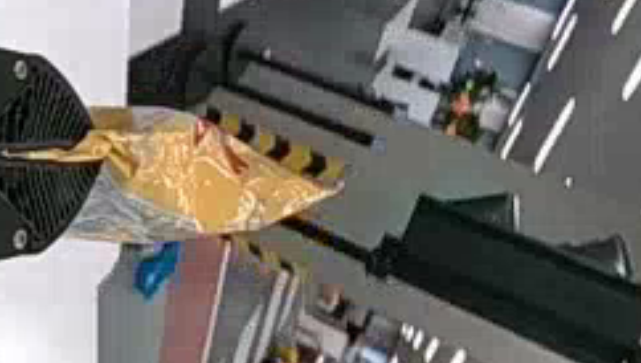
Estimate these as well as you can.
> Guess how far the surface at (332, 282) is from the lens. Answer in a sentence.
From the viewpoint of this photo, the surface at (332, 282) is 2.96 meters away.
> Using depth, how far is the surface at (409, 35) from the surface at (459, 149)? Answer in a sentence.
A string stretched from the surface at (409, 35) to the surface at (459, 149) would measure 4.86 meters.
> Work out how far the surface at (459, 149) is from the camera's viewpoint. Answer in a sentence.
The surface at (459, 149) sits 3.10 meters from the camera.
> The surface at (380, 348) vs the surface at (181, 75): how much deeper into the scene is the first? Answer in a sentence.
Measured from the camera, the surface at (380, 348) sits behind the surface at (181, 75) by 14.03 meters.
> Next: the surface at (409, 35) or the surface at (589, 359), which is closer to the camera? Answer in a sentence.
Of the surface at (409, 35) and the surface at (589, 359), the lower depth value goes to the surface at (589, 359).
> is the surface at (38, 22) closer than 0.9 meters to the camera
yep
